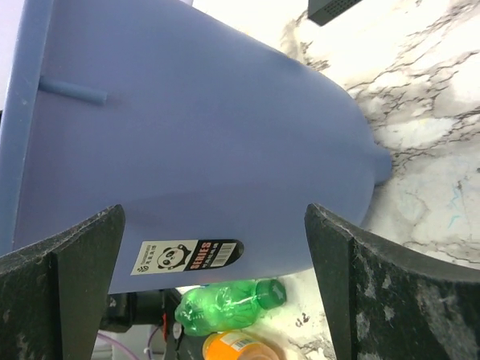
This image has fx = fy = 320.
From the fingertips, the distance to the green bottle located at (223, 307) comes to 26 centimetres.
